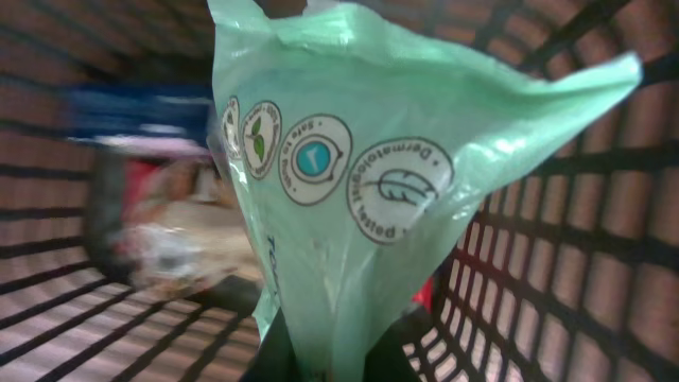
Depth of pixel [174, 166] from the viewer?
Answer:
30 cm
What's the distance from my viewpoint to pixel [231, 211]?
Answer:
29 cm
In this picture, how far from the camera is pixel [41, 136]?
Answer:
29 cm
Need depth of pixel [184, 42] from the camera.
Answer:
31 cm
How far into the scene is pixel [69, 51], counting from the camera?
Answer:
29 cm
